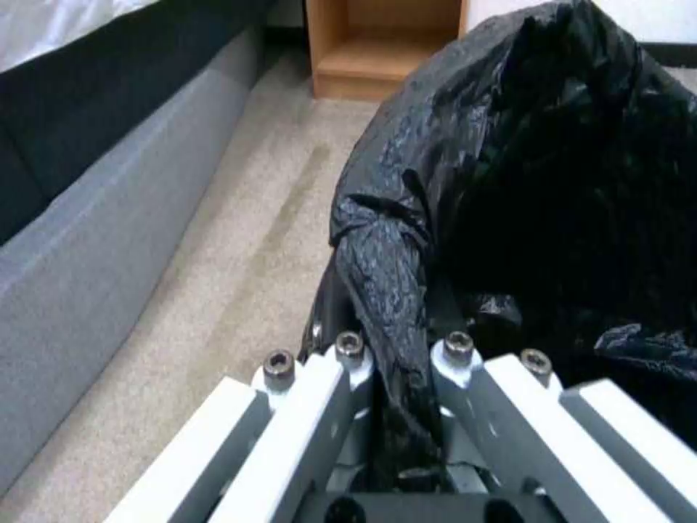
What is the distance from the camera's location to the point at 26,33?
36.4cm

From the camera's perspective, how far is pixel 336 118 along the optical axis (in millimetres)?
934

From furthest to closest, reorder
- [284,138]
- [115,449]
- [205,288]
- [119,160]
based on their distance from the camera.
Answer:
1. [284,138]
2. [205,288]
3. [119,160]
4. [115,449]

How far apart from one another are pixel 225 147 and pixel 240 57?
0.737 ft

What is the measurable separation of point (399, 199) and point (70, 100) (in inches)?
19.95

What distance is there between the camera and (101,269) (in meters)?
0.49

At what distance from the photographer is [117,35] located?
495 mm

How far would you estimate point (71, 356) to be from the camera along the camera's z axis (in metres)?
0.47

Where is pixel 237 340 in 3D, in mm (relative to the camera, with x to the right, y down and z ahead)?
(-169, 92, 539)

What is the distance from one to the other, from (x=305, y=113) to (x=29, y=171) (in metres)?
0.64

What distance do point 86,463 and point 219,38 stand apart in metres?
0.62

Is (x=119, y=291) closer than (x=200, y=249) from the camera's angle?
Yes

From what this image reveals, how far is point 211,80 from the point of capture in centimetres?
76.3

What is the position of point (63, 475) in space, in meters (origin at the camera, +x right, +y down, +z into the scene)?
(-0.352, 0.200, 0.433)

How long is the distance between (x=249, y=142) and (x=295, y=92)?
230 mm

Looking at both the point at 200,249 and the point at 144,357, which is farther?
the point at 200,249

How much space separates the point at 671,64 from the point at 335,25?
95.3 centimetres

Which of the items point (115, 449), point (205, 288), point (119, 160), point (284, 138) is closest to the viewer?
point (115, 449)

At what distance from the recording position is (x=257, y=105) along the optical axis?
100.1cm

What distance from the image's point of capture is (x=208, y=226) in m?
0.70

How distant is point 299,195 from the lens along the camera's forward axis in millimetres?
749

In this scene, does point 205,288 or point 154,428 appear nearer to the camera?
point 154,428

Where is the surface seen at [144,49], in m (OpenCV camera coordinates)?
(-0.319, -0.245, 0.550)
